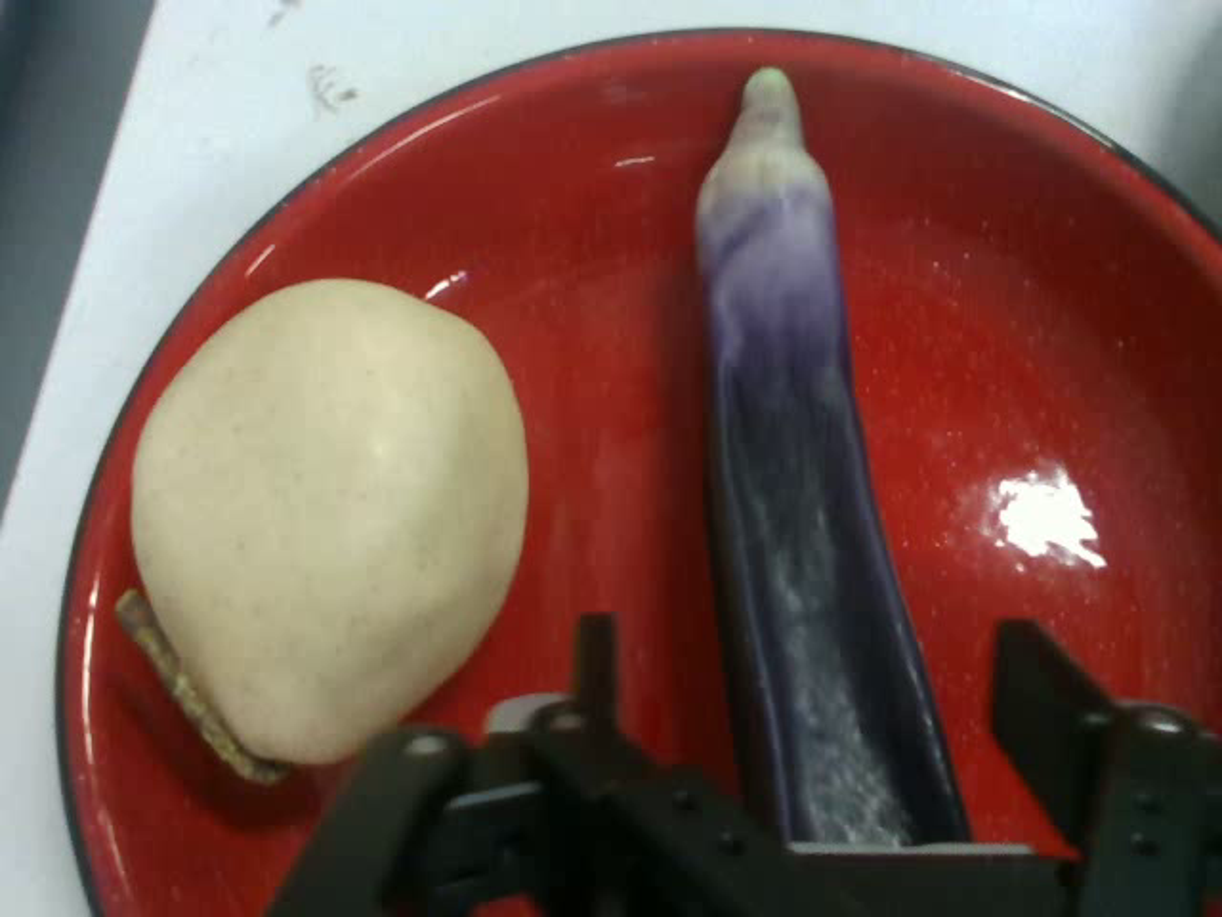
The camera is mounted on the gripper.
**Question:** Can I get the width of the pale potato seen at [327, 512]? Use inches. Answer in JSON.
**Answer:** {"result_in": 3.3}

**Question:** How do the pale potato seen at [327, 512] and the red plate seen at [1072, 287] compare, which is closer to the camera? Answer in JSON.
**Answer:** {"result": "pale potato"}

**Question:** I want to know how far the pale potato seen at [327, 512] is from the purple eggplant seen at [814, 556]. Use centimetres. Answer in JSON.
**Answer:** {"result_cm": 8.6}

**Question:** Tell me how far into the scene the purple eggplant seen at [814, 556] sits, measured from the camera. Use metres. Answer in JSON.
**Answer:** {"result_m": 0.208}

